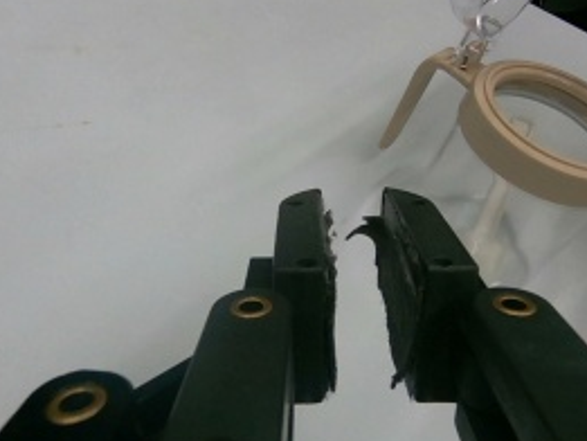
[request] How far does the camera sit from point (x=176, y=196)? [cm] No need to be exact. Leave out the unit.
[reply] 26
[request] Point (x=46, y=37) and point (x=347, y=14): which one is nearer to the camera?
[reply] point (x=46, y=37)
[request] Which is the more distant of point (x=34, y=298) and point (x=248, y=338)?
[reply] point (x=34, y=298)
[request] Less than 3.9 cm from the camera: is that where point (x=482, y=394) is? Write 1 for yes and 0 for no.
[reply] 0
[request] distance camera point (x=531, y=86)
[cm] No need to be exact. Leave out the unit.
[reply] 23
